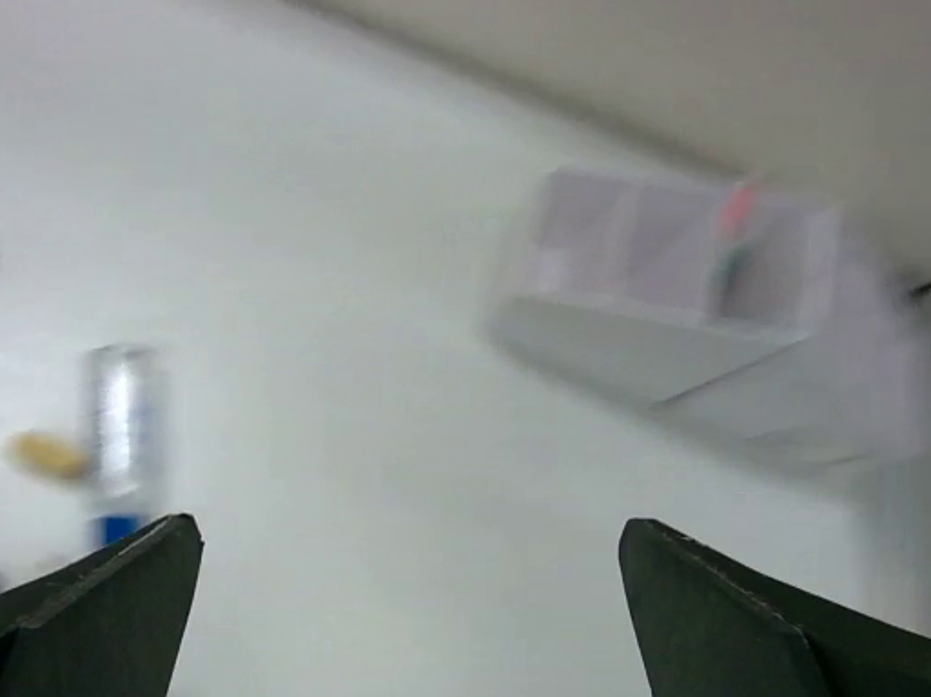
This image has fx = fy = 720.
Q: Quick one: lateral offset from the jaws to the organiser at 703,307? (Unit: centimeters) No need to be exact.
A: 17 cm to the right
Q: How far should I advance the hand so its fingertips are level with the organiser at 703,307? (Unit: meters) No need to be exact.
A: roughly 0.24 m
